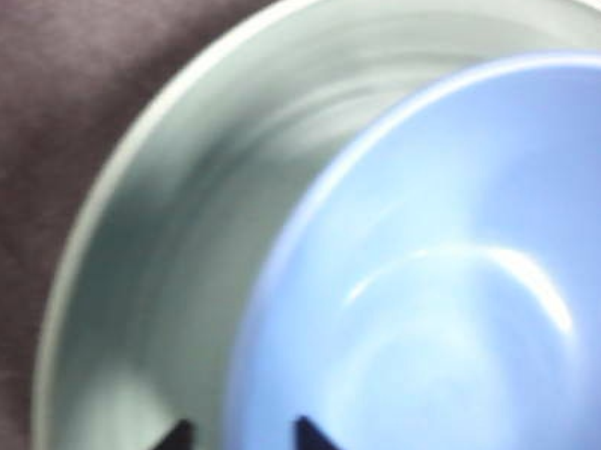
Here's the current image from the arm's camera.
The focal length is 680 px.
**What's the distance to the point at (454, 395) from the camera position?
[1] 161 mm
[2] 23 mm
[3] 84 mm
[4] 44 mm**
[1] 161 mm

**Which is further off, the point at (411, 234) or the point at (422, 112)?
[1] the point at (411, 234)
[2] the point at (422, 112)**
[1] the point at (411, 234)

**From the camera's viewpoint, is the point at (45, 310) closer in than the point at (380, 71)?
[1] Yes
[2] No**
[1] Yes

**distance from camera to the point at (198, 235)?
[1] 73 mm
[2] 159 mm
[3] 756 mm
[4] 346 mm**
[2] 159 mm

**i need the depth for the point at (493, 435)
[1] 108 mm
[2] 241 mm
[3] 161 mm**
[3] 161 mm

